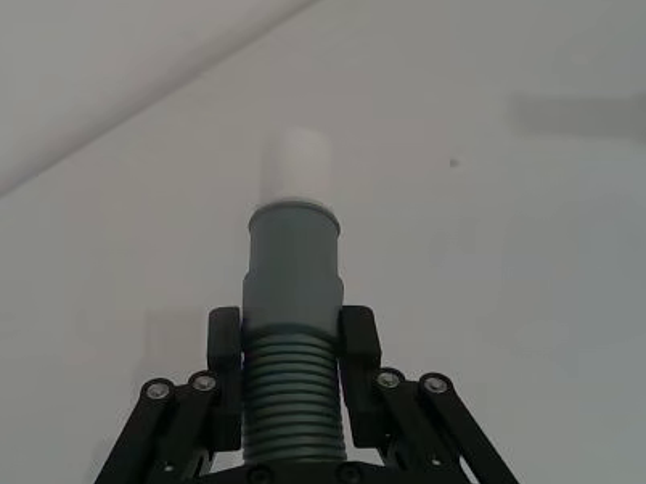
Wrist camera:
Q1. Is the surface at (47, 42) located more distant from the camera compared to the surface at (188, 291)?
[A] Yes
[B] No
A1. [A] Yes

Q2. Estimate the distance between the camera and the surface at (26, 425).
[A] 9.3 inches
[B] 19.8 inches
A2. [A] 9.3 inches

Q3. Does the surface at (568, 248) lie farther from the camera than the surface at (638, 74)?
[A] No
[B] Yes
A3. [A] No

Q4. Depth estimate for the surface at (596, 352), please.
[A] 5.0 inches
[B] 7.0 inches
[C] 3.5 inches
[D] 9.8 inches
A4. [D] 9.8 inches

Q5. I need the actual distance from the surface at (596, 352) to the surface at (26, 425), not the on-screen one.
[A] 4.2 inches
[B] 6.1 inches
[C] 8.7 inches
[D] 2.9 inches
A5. [C] 8.7 inches

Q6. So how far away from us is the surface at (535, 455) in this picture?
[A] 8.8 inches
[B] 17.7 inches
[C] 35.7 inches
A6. [A] 8.8 inches

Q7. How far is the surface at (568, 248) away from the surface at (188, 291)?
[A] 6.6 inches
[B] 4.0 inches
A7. [A] 6.6 inches

